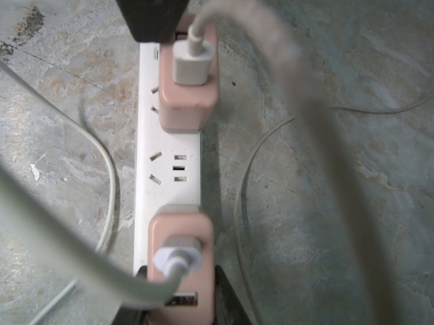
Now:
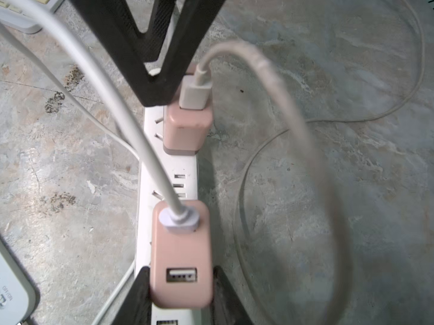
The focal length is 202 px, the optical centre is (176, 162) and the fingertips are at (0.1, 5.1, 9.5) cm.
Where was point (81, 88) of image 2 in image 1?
[35, 43]
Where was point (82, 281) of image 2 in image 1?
[13, 277]
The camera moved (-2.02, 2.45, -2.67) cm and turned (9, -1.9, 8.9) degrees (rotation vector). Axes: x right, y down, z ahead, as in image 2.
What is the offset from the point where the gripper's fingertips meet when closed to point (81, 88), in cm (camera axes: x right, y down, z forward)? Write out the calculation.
Match in image 1: (35, 43)
Lens distortion: small
Corrected for the turn = (35, 43) rotated by (-9, 1.9, -8.9) degrees = (41, 104)
Shift in x = 41 - 81 = -40 px
Pixels from centre = 41 - 176 = -135 px
Depth = (focal length · move right - pixels from centre · move ahead) / shift = (202 · (-2.02) - (-135) · (-2.67)) / (-40) = (-408.04 - 360.45) / (-40) = -768.49 / (-40) = 19.2 cm
Right of the camera ≈ -9.1 cm
Down from the camera ≈ -6.6 cm
From the fingertips = (right, down, depth) - fingertips = (-9.1, -6.6, 19.2) - (0.1, 5.1, 9.5) = (-9.2, -11.7, 9.7) cm
Is that point where the fingertips would close? no
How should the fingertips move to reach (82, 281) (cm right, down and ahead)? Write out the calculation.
Match in image 1: (13, 277)
Lens distortion: small
Corrected for the turn = (13, 277) rotated by (-9, 1.9, -8.9) degrees = (29, 347)
Shift in y = 347 - 281 = 66 px
Pixels from centre = 347 - 162 = 185 px
Depth = (focal length · move down - pixels from centre · move ahead) / shift = (202 · 2.45 - 185 · (-2.67)) / 66 = (494.9 - (-493.95)) / 66 = 988.85 / 66 = 15.0 cm
Right of the camera ≈ -7.0 cm
Down from the camera ≈ 8.3 cm
From the fingertips = (right, down, depth) - fingertips = (-7.0, 8.3, 15.0) - (0.1, 5.1, 9.5) = (-7.1, 3.2, 5.5) cm
Is that point where the fingertips would close? no
